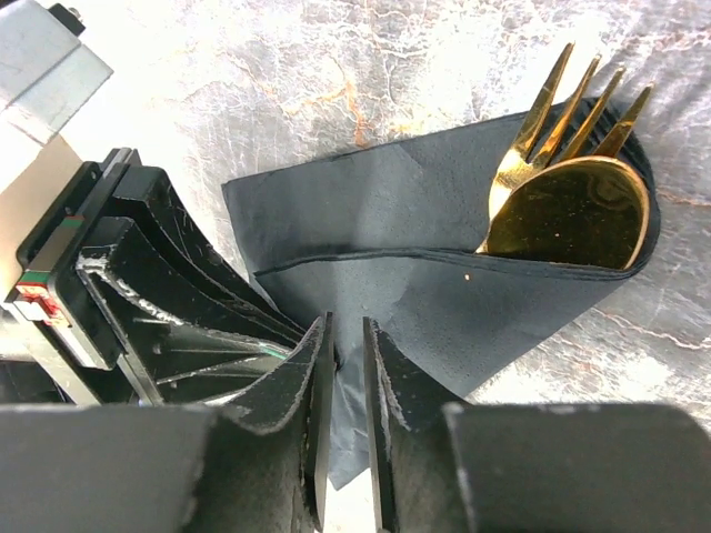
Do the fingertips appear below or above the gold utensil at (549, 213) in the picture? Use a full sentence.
The fingertips appear below the gold utensil at (549, 213) in the picture.

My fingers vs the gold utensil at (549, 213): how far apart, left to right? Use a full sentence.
I need to move sideways to line up with the gold utensil at (549, 213), and the move is 5.5 cm right.

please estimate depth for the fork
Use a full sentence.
The fork has a depth from the camera of 12.0 cm.

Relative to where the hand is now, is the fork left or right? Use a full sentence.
To line up with the fork, the gripper must shift right.

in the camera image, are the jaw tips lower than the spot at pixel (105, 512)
No.

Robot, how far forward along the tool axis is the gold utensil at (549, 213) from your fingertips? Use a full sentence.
Along the gripper's pointing direction, the gold utensil at (549, 213) lies ahead of the fingertips by 0.5 cm.

